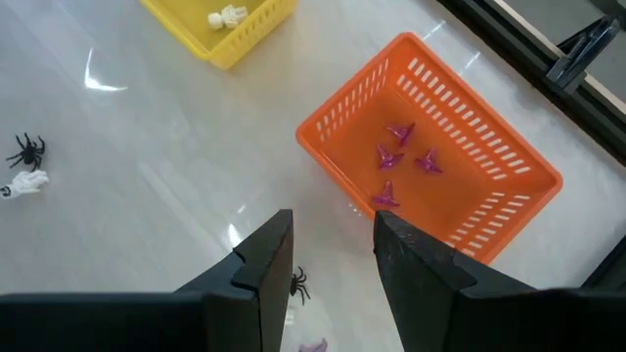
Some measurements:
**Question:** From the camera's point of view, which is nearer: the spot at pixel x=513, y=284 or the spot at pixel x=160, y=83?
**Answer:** The spot at pixel x=513, y=284

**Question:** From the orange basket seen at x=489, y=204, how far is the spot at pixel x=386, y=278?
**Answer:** Roughly 19.5 centimetres

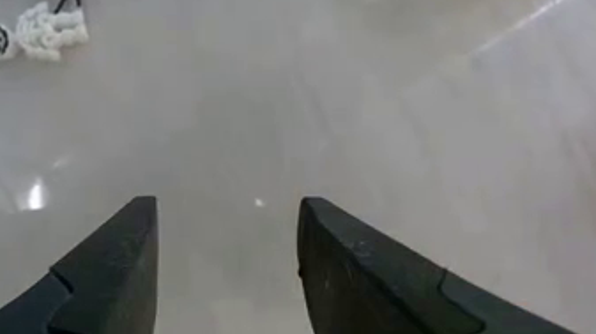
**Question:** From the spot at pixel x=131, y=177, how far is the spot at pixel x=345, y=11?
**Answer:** Roughly 9.6 centimetres

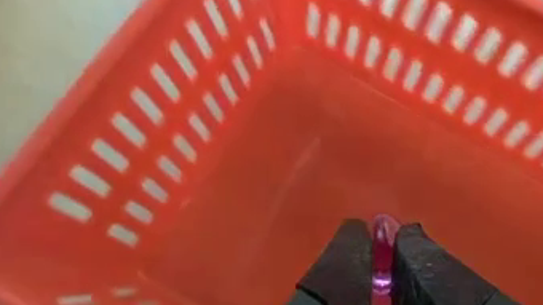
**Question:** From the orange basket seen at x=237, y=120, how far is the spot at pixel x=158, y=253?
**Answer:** Roughly 4.5 centimetres

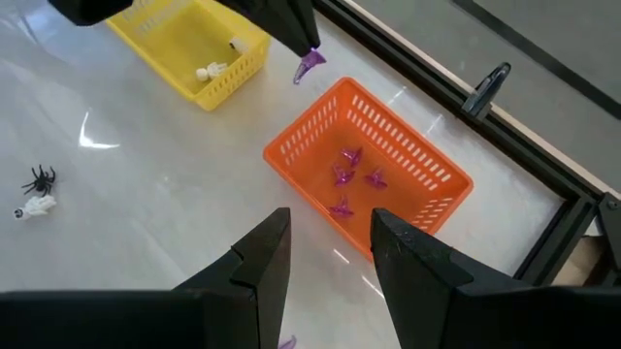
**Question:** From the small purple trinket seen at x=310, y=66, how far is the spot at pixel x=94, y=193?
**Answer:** Roughly 26.6 centimetres

